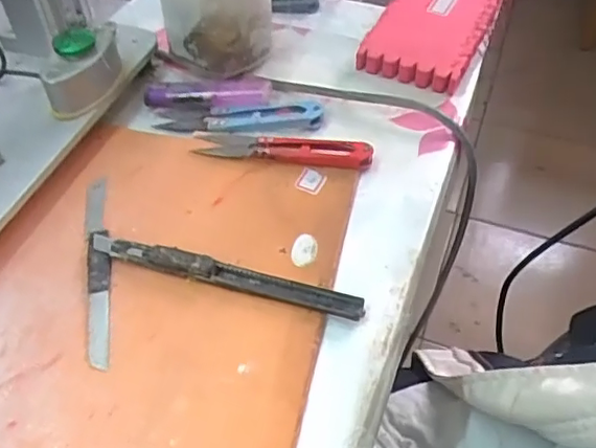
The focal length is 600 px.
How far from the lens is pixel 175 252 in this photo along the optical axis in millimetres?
289

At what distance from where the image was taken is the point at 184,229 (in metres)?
0.310

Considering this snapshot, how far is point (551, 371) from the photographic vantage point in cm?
31.0

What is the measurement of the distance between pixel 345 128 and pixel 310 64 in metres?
0.060

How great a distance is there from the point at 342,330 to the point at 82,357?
117 millimetres

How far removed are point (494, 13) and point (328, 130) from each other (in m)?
0.160

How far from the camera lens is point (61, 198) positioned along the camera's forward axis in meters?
0.327

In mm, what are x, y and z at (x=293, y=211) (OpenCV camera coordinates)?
(-3, -6, 320)

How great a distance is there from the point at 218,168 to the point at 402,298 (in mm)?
127

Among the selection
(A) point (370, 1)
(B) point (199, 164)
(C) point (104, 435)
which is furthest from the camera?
(A) point (370, 1)

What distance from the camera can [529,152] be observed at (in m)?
1.290

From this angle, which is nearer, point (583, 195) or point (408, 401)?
point (408, 401)

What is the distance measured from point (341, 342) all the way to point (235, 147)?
137mm

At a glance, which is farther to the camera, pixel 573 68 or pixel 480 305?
pixel 573 68

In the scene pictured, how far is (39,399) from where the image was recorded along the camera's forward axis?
9.95 inches

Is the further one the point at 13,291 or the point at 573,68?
the point at 573,68

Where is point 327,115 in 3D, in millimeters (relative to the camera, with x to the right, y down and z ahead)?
(18, -67, 369)

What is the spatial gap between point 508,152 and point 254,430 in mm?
1176

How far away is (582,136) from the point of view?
5.530 ft

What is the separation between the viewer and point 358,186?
329 mm

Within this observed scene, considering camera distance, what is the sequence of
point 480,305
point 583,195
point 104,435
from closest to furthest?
1. point 104,435
2. point 480,305
3. point 583,195

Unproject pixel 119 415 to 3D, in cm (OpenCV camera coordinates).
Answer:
(-7.4, 7.9, 24.8)

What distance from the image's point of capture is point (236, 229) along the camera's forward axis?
31.2 centimetres
